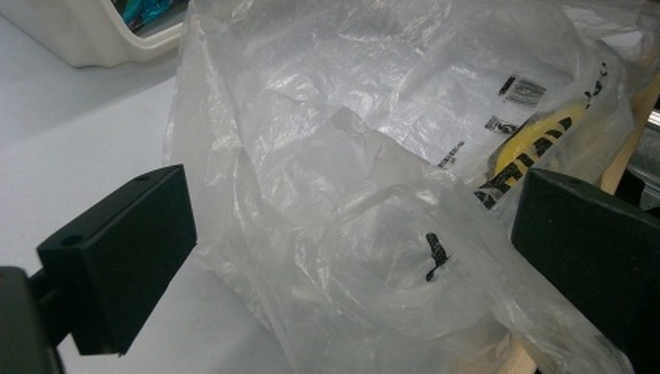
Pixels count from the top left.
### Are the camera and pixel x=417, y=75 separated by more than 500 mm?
no

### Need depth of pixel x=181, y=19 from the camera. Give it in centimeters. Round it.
about 28 cm

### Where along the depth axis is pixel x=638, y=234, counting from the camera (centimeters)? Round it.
about 6 cm

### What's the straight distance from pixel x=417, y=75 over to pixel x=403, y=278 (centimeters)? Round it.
about 17 cm

